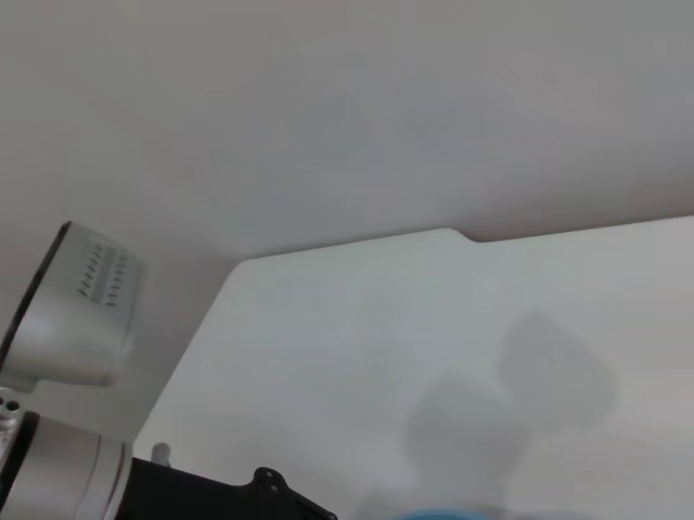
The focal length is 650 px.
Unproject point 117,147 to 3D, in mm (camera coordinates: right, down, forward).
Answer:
(-253, -122, 708)

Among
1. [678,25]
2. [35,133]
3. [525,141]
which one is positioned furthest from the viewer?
[35,133]

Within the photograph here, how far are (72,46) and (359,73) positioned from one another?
27.3 centimetres

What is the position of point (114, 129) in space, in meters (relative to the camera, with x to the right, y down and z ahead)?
(-0.246, -0.135, 0.678)

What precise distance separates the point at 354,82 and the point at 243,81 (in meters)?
0.101

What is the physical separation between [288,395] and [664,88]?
40.7 centimetres

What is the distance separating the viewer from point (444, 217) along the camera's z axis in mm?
587

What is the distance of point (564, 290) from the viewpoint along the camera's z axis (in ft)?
1.512

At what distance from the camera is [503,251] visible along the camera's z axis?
20.81 inches

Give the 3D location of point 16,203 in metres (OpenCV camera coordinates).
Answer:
(-0.486, -0.084, 0.955)

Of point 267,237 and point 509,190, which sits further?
point 267,237

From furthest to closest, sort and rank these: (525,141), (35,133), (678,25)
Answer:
(35,133) → (525,141) → (678,25)

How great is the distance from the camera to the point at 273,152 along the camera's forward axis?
0.600 metres

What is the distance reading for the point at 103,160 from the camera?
74.6 cm

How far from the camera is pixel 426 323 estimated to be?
54.2 cm

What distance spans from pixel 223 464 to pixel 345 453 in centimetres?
16.5

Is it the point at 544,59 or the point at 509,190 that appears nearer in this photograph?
the point at 544,59

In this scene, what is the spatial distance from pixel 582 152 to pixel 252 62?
0.249m

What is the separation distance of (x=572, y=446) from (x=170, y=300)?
2.696 ft

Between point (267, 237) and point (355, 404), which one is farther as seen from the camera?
point (267, 237)

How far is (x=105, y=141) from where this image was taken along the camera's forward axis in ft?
2.315

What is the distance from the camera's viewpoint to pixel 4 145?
2.626ft

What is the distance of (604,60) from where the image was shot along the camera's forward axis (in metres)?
0.379
